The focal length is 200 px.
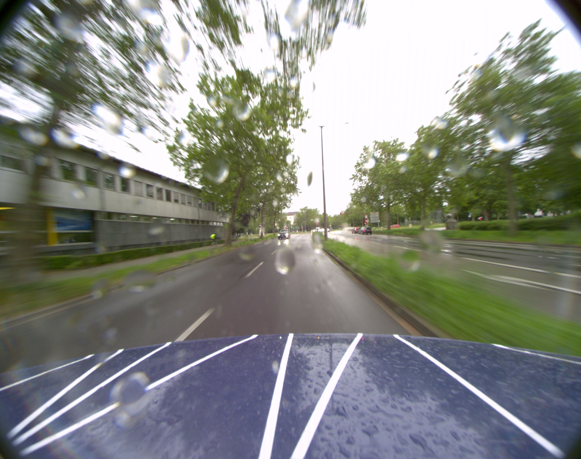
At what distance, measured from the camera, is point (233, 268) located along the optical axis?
923 centimetres

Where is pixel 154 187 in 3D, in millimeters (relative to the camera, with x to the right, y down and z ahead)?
(-15517, -5019, 23095)

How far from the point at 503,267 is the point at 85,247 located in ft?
83.1

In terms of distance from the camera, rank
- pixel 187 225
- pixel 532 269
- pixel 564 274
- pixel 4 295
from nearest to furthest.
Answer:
1. pixel 4 295
2. pixel 564 274
3. pixel 532 269
4. pixel 187 225

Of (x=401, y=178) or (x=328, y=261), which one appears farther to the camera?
(x=401, y=178)

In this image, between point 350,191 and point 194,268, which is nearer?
point 194,268

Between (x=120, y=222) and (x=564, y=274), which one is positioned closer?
(x=564, y=274)

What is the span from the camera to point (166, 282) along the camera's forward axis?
23.5ft

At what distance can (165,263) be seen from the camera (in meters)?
10.6

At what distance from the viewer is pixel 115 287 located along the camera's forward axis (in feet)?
20.8

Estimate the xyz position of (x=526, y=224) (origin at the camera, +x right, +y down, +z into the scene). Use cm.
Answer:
(2535, -83, 2205)

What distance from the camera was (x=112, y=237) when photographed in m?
18.4

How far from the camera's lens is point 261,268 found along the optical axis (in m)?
9.11

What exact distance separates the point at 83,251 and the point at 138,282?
14396 mm

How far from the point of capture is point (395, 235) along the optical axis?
1199 inches

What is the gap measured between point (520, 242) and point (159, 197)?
34848mm

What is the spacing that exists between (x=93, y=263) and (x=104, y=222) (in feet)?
23.9

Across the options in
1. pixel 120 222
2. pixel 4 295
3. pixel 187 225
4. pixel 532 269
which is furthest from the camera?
pixel 187 225

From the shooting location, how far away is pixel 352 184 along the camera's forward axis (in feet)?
134

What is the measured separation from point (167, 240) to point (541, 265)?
99.4ft

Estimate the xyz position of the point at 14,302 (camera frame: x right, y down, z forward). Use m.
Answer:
(-6.20, 1.57, 4.56)

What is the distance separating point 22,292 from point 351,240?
2284cm

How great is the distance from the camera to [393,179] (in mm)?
26961
